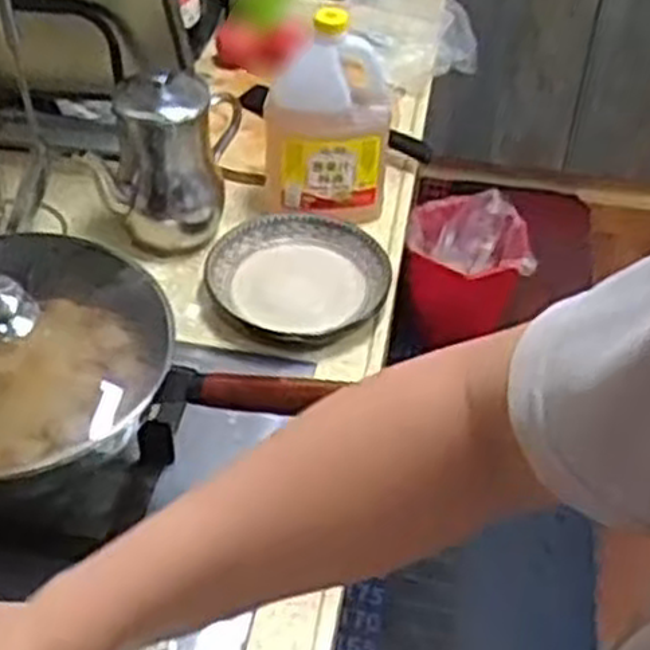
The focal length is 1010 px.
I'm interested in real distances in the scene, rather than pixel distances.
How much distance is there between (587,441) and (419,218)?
176.6 cm

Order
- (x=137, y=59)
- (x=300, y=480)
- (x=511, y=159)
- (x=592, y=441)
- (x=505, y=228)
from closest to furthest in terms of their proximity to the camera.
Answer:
(x=592, y=441), (x=300, y=480), (x=137, y=59), (x=505, y=228), (x=511, y=159)

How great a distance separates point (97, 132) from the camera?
1.254 metres

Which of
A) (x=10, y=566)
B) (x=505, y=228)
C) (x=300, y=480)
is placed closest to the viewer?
(x=300, y=480)

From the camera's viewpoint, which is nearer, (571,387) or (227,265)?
(571,387)

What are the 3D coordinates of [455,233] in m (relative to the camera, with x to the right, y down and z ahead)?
(0.253, -0.179, 1.963)

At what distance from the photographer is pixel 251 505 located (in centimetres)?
45.8

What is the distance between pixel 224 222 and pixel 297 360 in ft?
0.801

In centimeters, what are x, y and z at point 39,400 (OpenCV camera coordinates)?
(-24.2, 6.4, 85.7)

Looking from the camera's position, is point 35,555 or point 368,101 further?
point 368,101

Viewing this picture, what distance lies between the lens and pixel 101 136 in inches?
49.18

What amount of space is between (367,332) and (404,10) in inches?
29.31

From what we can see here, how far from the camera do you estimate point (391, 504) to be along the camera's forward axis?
0.462m

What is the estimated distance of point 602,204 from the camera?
2466 millimetres

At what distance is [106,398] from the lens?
0.864m

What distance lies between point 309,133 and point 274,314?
213 mm

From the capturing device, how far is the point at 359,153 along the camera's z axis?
3.686 ft

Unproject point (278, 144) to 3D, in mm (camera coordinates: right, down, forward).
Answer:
(-51, -200, 1111)

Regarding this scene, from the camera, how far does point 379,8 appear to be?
1561 mm

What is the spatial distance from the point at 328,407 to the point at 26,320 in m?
0.430

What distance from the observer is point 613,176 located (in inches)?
93.33

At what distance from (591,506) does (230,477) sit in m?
0.160

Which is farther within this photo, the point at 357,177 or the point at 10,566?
the point at 357,177
